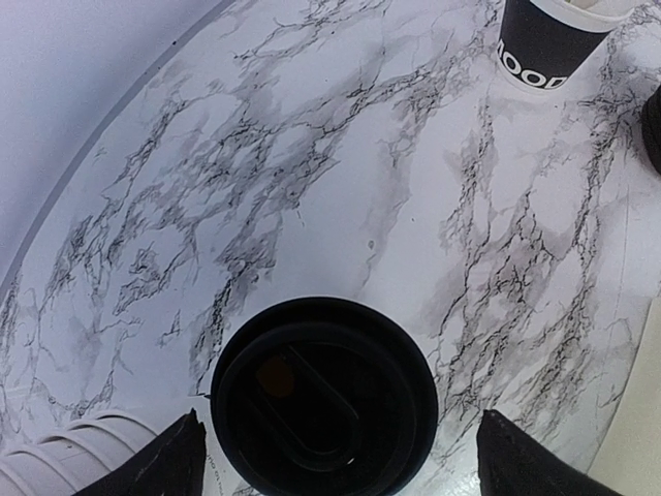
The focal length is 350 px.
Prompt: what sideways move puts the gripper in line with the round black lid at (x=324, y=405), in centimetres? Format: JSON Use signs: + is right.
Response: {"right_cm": -0.5}

